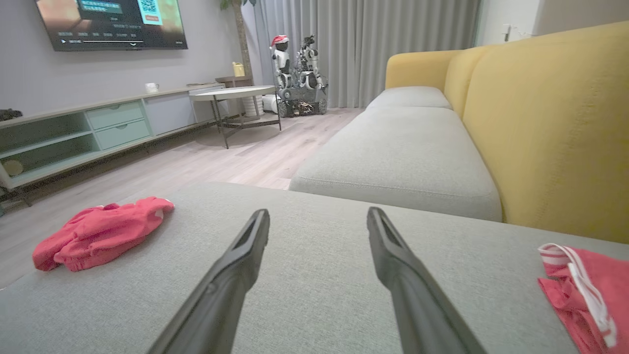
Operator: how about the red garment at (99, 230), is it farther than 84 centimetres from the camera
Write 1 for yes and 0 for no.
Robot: 0
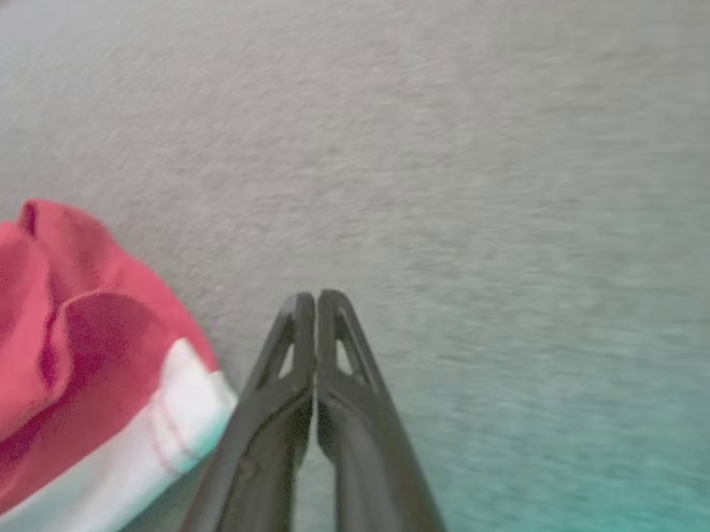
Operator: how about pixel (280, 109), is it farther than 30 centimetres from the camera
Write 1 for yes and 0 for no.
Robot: 0
